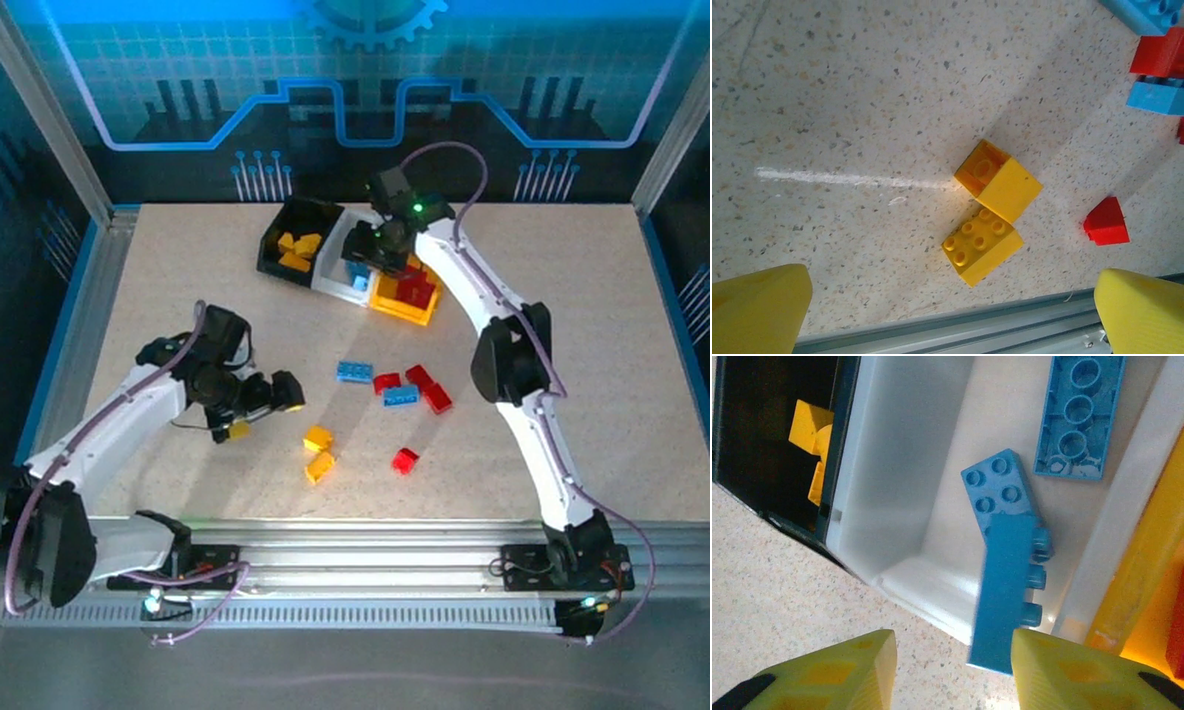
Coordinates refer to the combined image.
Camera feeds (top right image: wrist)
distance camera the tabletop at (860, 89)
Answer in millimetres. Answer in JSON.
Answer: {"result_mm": 143}
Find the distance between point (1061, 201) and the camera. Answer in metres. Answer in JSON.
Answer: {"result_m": 0.245}
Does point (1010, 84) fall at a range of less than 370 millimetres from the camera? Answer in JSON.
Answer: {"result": true}
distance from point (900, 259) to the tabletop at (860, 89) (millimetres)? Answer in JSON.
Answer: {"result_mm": 117}
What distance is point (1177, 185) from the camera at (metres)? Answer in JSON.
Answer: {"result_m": 0.317}
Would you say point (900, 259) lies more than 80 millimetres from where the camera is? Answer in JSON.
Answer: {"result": true}
